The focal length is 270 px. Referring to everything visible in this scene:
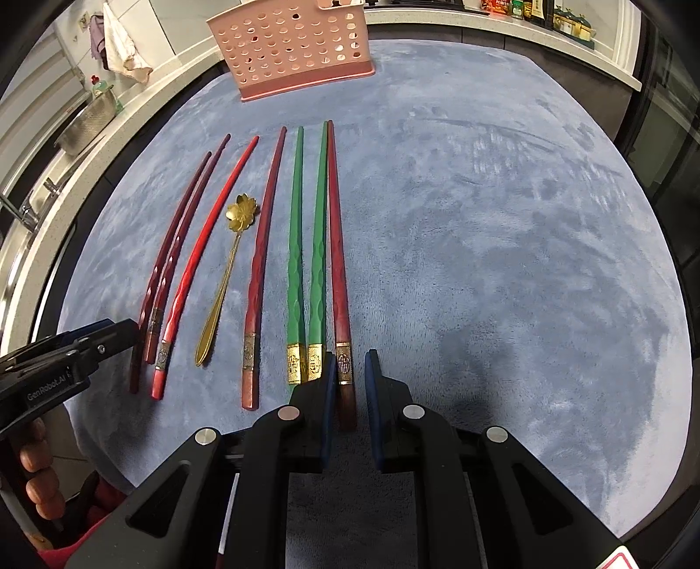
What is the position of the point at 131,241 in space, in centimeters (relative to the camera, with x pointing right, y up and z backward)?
(-22.6, 5.4, -20.5)

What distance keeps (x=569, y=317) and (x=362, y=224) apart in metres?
0.132

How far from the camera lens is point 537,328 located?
0.114 metres

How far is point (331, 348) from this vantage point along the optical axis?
0.130 m

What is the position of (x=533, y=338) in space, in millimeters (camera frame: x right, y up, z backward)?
(90, -22, -112)

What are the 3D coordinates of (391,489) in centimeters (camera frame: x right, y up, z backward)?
(1.8, -8.7, -9.7)

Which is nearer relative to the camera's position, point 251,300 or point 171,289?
point 251,300

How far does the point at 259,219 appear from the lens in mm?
175

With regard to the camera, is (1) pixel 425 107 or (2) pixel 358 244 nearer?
(2) pixel 358 244

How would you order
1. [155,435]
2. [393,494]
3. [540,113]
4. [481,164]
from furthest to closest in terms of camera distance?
[540,113]
[481,164]
[155,435]
[393,494]

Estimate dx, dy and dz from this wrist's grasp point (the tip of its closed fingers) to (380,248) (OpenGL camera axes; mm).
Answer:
(15, 62, -19)

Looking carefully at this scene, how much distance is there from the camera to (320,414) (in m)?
0.076

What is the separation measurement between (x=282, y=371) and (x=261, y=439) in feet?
0.226

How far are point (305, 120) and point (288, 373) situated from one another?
0.760 ft

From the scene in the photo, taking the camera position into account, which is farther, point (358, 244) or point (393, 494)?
point (358, 244)

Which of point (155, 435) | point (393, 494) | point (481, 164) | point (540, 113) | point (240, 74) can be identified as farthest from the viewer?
point (240, 74)

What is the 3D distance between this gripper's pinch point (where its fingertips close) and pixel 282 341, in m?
0.039

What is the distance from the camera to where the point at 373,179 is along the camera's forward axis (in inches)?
6.77

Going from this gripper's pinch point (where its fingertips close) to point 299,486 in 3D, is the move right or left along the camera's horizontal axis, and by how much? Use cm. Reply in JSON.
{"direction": "left", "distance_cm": 2.6}

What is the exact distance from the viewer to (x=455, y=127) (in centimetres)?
18.6

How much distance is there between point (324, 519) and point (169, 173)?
350 mm

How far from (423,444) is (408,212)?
0.427 feet

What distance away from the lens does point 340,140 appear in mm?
198

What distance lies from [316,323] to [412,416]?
0.075m

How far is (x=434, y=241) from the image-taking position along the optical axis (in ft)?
0.473

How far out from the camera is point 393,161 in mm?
177

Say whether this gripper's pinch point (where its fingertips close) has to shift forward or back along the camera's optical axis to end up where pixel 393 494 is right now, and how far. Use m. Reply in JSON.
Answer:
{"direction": "back", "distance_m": 0.033}
